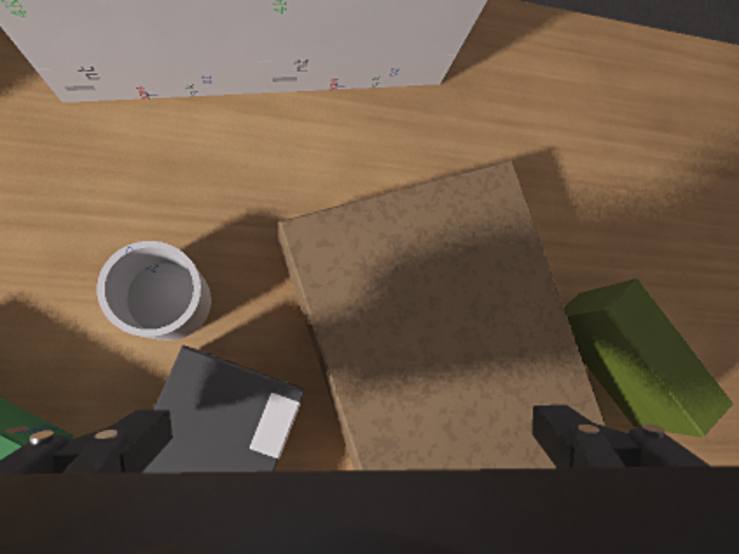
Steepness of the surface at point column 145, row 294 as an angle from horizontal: 0°
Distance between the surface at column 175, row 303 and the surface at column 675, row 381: 18.4 centimetres
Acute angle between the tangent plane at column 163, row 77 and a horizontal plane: 90°
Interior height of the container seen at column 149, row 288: 2.2 centimetres
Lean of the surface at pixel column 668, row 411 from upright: 0°
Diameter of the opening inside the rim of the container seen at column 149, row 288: 2.6 centimetres
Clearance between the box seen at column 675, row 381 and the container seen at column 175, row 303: 14.1 centimetres
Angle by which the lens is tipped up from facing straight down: 15°
